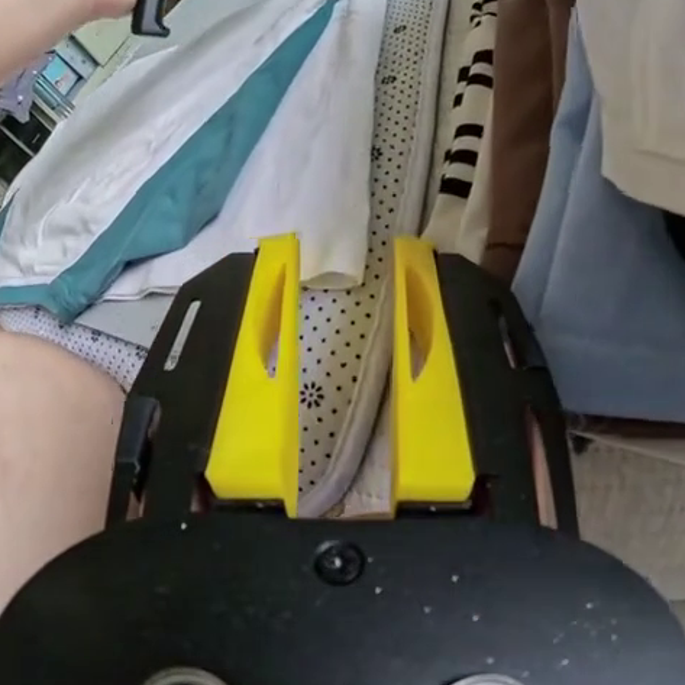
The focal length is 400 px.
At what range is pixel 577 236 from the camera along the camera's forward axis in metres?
0.17

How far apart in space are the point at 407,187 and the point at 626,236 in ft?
0.56

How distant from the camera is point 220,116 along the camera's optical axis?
1.262ft

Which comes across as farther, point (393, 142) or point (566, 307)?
point (393, 142)

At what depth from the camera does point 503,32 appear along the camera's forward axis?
0.27 m

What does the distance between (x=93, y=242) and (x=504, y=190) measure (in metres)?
0.40

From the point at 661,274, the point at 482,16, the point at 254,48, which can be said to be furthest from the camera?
the point at 254,48

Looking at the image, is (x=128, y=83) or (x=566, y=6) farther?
(x=128, y=83)

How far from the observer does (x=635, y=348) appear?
0.15 metres

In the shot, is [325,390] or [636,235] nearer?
[636,235]

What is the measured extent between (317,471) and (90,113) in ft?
2.21

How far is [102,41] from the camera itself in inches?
99.27

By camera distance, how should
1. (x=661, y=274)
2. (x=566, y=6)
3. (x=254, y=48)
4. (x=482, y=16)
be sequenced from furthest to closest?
(x=254, y=48)
(x=482, y=16)
(x=566, y=6)
(x=661, y=274)

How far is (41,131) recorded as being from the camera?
2277 millimetres

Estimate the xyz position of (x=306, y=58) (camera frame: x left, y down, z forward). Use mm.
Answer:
(43, -323, 392)

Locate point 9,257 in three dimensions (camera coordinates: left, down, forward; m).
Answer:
(0.502, -0.101, 0.483)

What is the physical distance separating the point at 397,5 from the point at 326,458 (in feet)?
1.64

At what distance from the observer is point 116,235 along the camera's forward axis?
1.202ft

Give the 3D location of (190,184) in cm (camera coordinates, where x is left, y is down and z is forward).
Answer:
(15.0, -14.9, 36.0)

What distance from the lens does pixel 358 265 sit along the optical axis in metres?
0.28

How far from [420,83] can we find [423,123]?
0.05 metres

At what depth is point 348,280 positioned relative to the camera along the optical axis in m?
0.28

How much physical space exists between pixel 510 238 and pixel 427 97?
18.0cm
